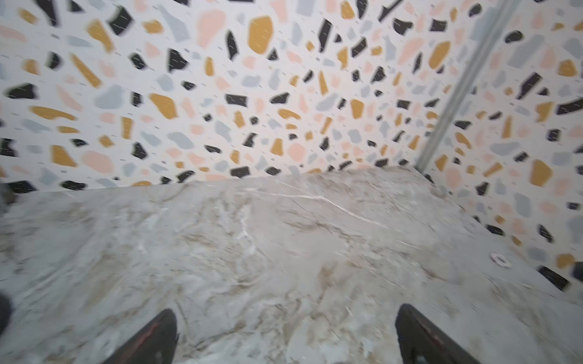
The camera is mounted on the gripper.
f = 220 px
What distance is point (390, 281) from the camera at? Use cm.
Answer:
44.4cm
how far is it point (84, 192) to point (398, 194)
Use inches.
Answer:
32.7in
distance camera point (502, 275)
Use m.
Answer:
0.496m
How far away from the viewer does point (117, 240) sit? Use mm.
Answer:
428mm
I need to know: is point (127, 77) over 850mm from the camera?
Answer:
no
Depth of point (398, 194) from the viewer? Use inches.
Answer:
26.8in
